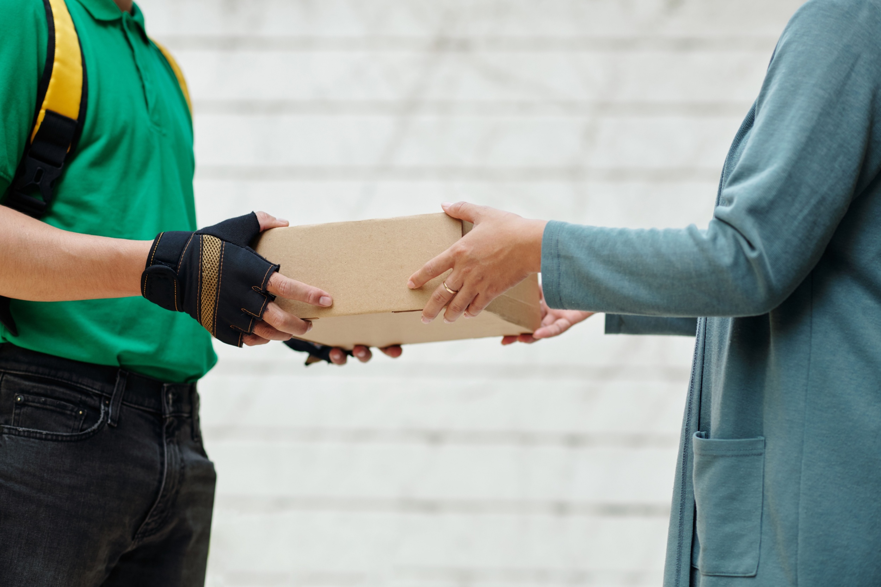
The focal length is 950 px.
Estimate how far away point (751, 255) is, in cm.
81.1
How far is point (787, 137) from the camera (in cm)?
81.3
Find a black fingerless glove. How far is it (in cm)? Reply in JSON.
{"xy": [211, 277], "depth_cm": 97.1}
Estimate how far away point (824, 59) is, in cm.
82.0
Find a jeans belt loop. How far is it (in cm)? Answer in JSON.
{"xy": [117, 397], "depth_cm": 105.3}
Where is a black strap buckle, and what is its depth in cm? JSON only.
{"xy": [34, 183], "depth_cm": 100.7}
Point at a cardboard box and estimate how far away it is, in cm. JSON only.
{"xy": [383, 282], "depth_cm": 96.9}
